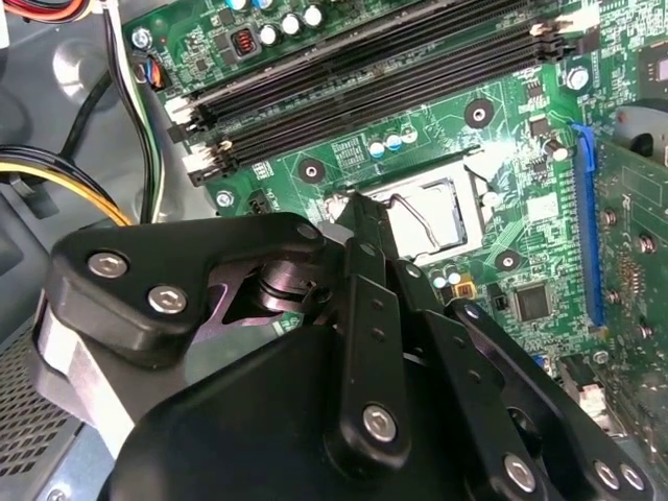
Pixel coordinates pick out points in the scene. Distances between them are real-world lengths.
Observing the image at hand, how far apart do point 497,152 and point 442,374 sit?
12.6 centimetres

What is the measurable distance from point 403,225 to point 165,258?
0.13 metres

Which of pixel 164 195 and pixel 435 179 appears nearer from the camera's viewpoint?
pixel 435 179

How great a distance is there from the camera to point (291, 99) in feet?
0.56

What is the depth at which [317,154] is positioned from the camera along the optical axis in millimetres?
184

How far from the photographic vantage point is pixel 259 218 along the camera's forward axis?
0.11 metres

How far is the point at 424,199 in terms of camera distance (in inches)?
7.34

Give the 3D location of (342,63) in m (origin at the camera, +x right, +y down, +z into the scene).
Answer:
(0.004, -0.071, 0.159)

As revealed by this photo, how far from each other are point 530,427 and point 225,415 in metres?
0.07

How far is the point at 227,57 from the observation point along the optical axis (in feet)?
0.54

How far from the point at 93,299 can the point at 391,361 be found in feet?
0.17

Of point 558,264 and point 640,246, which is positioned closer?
point 640,246

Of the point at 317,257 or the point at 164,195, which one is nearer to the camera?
the point at 317,257

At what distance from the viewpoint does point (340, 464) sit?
61 millimetres

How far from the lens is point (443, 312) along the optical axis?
12.0 cm

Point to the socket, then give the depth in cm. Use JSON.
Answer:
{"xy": [427, 214], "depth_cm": 19.0}

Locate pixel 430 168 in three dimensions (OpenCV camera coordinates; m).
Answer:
(0.043, -0.035, 0.182)

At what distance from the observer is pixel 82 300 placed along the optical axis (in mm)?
67
